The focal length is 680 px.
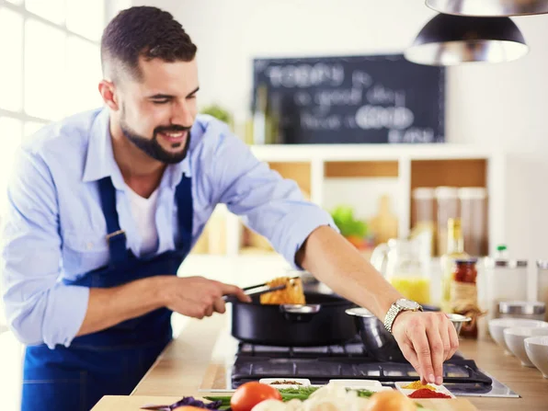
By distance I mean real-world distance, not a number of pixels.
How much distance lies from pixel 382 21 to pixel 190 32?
1.28 metres

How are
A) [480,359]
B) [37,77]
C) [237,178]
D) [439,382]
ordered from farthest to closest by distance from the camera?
[37,77]
[237,178]
[480,359]
[439,382]

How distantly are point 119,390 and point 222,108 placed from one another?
2.81 m

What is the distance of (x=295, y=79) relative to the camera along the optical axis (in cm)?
439

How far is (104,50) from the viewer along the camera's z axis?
1903mm

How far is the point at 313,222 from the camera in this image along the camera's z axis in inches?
71.3

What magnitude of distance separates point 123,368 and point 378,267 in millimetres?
929

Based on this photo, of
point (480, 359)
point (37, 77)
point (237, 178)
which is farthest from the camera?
point (37, 77)

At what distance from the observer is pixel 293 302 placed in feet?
5.89

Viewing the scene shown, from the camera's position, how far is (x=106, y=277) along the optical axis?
1.88 m

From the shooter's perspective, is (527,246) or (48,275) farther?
(527,246)

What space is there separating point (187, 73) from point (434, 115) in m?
2.77

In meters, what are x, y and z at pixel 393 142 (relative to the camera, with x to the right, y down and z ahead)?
(0.76, -0.40, 4.30)

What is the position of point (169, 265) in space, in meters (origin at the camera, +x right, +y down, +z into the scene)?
(-0.31, 0.18, 1.98)

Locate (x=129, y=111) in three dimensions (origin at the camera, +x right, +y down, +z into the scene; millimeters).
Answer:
(-399, -258, 1867)

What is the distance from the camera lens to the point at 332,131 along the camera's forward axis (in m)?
4.37

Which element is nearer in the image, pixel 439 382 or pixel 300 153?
pixel 439 382

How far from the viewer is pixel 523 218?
4213mm

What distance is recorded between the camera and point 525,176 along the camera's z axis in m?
4.20

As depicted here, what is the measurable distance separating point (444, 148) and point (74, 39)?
2.16 metres

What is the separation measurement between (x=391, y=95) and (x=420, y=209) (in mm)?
767

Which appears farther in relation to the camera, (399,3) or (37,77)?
(399,3)

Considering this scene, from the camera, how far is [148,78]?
179 centimetres
